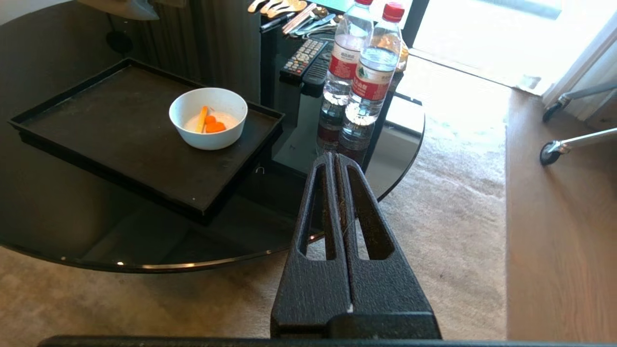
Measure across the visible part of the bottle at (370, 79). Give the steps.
Real span ≈ 6.2 cm
Edges: (355, 74), (388, 86)
Span in the image = sqrt((388 - 355)^2 + (86 - 74)^2) = 35 px
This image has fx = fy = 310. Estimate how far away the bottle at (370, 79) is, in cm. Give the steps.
Depth = focal length * real span / span in the image = 310 * 6.2 / 35 = 54.9 cm
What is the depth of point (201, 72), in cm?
65.9
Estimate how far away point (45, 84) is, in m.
0.57
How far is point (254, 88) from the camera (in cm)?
64.3
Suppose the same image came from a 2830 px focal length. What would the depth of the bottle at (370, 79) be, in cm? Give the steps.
Depth = focal length * real span / span in the image = 2830 * 6.2 / 35 = 501.3 cm
